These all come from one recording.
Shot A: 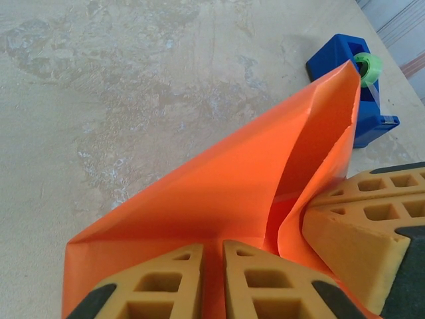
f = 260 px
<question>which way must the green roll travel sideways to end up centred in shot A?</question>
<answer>Left.</answer>
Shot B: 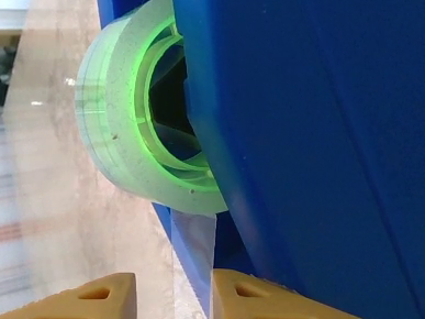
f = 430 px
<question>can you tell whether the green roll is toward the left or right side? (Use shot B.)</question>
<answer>Left.</answer>
